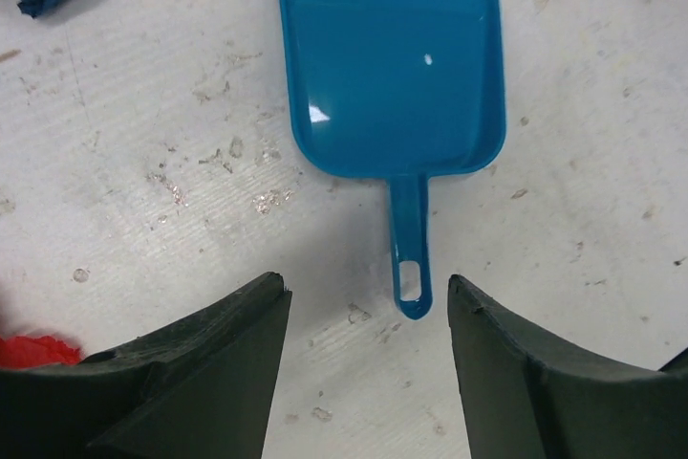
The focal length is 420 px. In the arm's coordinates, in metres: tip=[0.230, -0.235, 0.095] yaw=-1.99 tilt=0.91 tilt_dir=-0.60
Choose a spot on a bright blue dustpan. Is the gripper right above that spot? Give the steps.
Bright blue dustpan: pixel (397, 81)
Going straight down, the gripper lands at: (337, 265)
Error right in the image ≈ 0.033 m
Error up in the image ≈ 0.105 m
Image right, in the arm's axes = (cos(yaw), sin(yaw)) = (cos(-1.99), sin(-1.99)) = (-0.407, -0.913)
Image up, in the arm's axes = (-sin(yaw), cos(yaw)) = (0.913, -0.407)
Move = error right × image right + error up × image up = 0.033 × (-0.407, -0.913) + 0.105 × (0.913, -0.407) = (0.082, -0.073) m
New position = tip + move = (0.230, -0.235) + (0.082, -0.073) = (0.312, -0.308) m
Length of the move = √(0.082² + (-0.073)²) = 0.110 m
Lined up (within 0.02 m)? 0.110 ≥ 0.02, so no
